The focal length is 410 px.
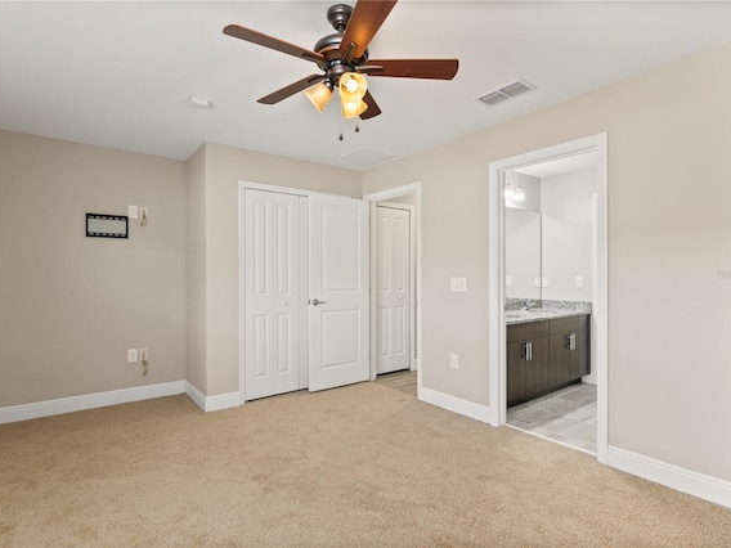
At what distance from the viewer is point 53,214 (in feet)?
11.9

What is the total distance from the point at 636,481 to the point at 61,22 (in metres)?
4.03

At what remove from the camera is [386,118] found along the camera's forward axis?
3246 mm

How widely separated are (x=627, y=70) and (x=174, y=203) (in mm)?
4069

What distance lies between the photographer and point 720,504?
7.41ft

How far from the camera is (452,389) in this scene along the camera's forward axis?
3.78 meters

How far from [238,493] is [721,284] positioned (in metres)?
2.91

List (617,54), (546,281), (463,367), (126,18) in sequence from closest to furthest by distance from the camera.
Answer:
(126,18), (617,54), (463,367), (546,281)

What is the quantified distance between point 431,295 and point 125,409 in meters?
3.10

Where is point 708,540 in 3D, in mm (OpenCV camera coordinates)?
(1597, 1246, 1962)

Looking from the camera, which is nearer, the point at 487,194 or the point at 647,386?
the point at 647,386

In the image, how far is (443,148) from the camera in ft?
12.7

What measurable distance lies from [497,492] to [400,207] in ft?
12.0

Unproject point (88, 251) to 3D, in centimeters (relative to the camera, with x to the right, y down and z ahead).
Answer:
(-264, -21, 379)

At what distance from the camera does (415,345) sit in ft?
17.8

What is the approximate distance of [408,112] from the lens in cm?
312

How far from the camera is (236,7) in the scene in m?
1.87

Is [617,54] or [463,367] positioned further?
[463,367]

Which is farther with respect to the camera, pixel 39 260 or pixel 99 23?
pixel 39 260

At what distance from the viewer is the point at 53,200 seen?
3632 mm

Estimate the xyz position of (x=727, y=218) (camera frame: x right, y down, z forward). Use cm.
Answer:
(195, -30, 227)

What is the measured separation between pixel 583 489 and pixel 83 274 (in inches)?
171

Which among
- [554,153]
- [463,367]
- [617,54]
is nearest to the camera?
[617,54]
